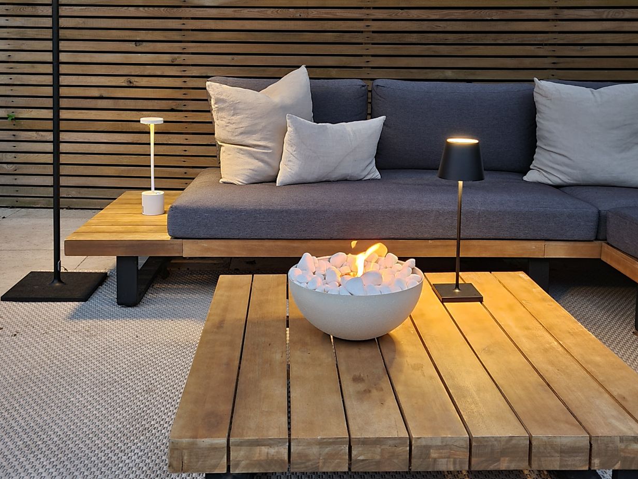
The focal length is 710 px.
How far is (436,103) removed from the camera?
11.9 feet

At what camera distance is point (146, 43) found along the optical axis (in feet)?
15.1

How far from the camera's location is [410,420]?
1359 millimetres

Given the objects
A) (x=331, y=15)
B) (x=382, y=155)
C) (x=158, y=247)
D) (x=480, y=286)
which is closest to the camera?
(x=480, y=286)

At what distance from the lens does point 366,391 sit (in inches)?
58.3

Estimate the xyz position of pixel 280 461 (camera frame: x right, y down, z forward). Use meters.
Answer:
(-0.07, 0.41, 1.31)

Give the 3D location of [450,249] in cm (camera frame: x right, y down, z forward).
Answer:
(55, 4, 298)

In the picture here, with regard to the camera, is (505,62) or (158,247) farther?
(505,62)

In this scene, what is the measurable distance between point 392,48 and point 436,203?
1.94m

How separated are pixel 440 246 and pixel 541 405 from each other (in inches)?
62.2

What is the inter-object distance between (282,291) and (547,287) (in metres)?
1.39

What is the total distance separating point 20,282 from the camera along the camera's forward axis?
3212mm

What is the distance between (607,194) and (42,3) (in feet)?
11.9

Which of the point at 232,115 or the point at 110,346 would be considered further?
the point at 232,115

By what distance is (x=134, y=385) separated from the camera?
2.25 m

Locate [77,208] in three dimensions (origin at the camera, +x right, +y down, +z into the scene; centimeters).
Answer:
(-166, -21, 487)

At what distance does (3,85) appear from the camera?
4728 millimetres

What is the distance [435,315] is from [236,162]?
1606mm

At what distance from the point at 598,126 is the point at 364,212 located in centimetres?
122

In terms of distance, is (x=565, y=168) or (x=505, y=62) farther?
(x=505, y=62)

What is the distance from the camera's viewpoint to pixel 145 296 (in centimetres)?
312

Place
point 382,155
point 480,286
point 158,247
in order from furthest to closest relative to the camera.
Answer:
1. point 382,155
2. point 158,247
3. point 480,286

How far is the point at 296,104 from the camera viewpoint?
333cm
